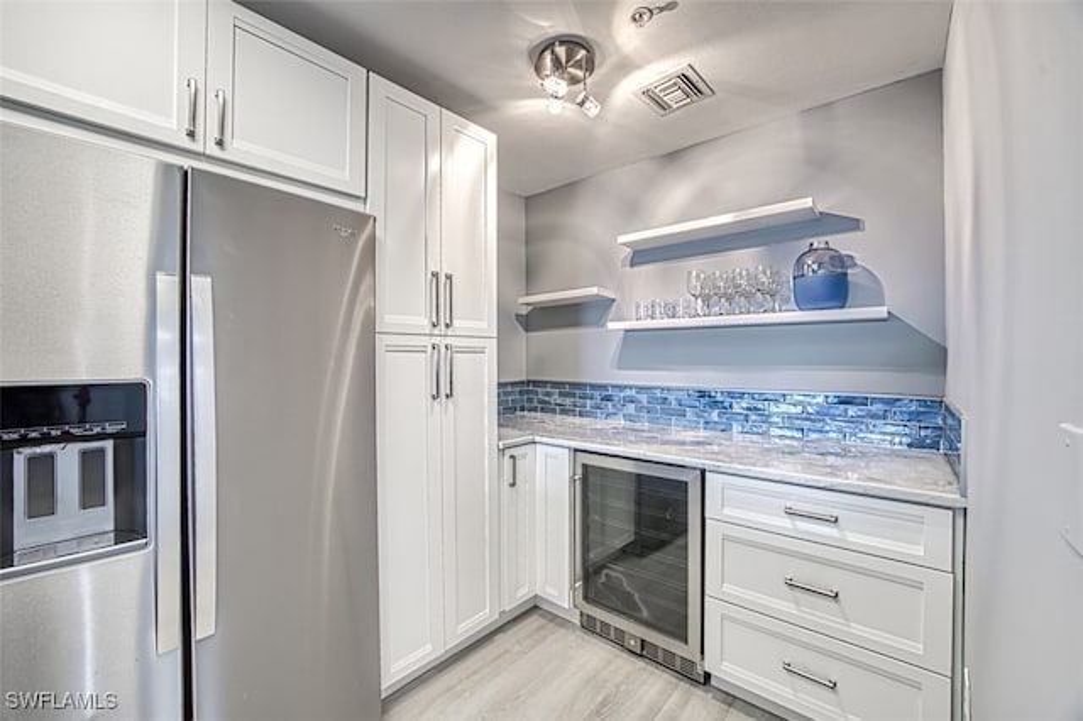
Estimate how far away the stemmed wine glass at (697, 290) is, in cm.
227.1
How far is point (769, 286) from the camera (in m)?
2.129
